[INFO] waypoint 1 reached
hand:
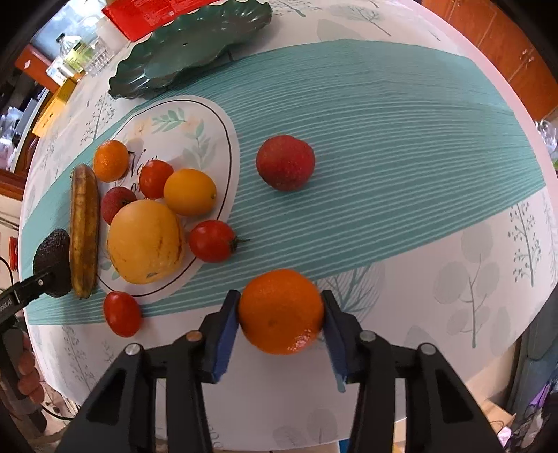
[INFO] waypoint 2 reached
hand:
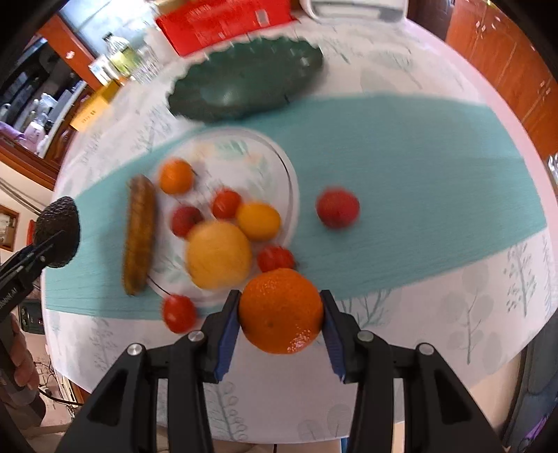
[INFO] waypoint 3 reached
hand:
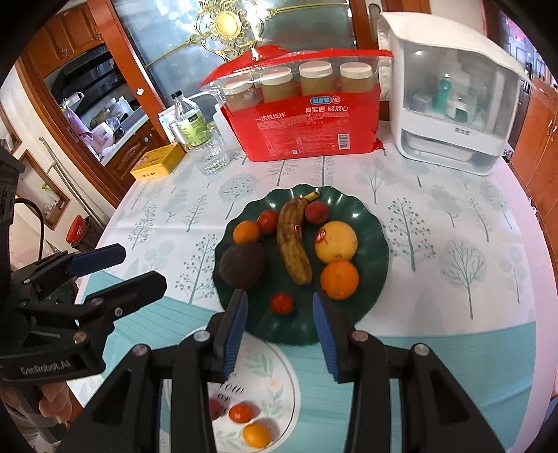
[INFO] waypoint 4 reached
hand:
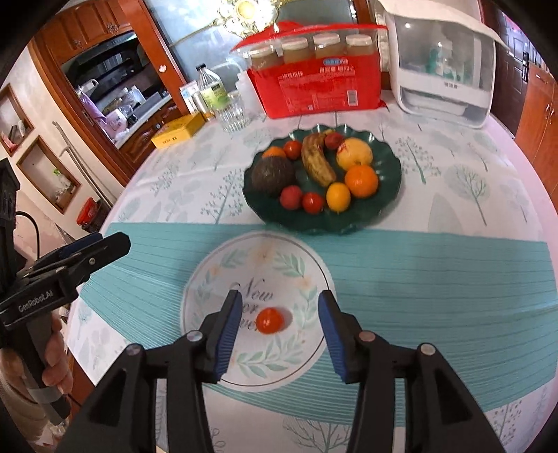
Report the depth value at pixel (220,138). 19.5 inches
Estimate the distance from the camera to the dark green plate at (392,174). 10.2 inches
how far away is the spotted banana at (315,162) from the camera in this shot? 11.2 inches
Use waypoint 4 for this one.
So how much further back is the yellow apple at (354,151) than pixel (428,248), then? 1.9 inches
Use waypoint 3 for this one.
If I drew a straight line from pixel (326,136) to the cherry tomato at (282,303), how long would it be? 12.0 inches
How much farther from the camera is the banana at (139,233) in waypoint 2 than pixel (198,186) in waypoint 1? 2.5 inches
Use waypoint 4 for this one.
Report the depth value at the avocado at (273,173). 10.8 inches
